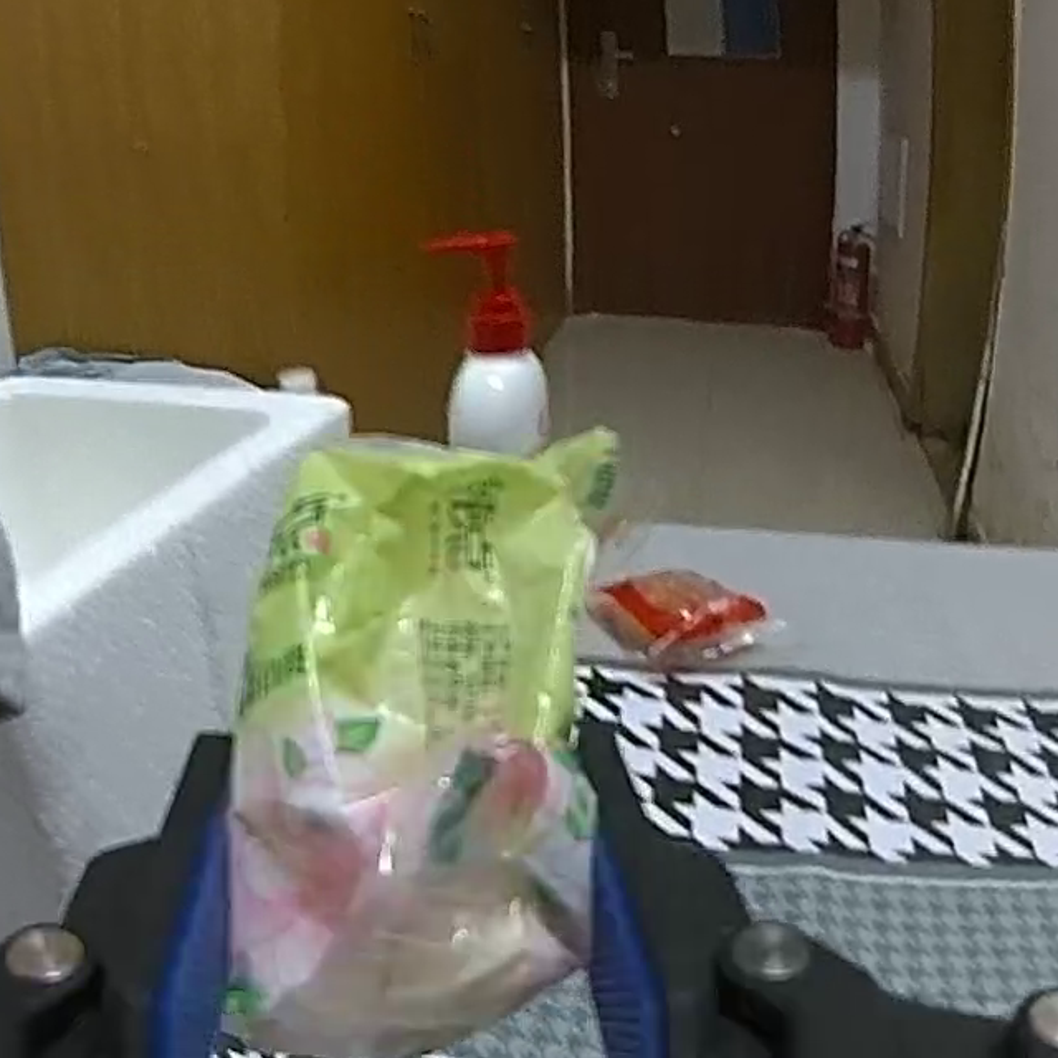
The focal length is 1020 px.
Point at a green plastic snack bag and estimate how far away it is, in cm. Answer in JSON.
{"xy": [412, 700], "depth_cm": 10.2}
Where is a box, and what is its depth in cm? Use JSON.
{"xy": [139, 534], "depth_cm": 25.9}
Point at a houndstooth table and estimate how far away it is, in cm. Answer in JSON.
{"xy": [1050, 926], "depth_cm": 29.1}
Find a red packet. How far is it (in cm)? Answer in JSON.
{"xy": [676, 617], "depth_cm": 47.1}
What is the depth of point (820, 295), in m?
3.654
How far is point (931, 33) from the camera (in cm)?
230.3
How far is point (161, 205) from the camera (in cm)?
156.4
